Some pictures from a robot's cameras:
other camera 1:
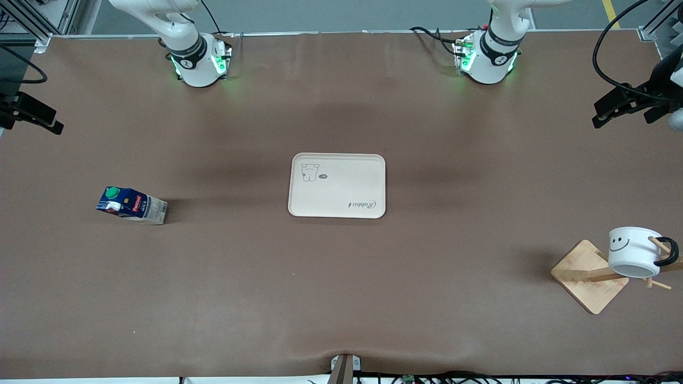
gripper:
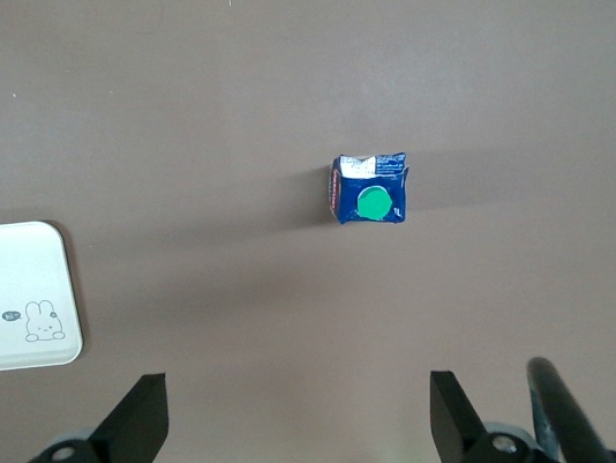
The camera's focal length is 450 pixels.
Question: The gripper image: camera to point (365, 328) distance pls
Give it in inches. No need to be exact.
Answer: 26 in

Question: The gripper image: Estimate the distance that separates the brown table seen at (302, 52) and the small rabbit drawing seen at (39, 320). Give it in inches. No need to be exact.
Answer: 22 in

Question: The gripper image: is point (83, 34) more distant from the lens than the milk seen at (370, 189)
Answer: yep

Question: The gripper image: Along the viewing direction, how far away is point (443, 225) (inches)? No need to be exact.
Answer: 25 in

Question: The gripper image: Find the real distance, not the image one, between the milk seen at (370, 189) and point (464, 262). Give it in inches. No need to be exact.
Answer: 12 in

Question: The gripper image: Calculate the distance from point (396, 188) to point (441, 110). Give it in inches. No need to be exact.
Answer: 10 in

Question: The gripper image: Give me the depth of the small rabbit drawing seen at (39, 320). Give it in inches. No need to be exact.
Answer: 27 in

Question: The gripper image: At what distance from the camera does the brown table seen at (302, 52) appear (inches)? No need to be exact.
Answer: 23 in

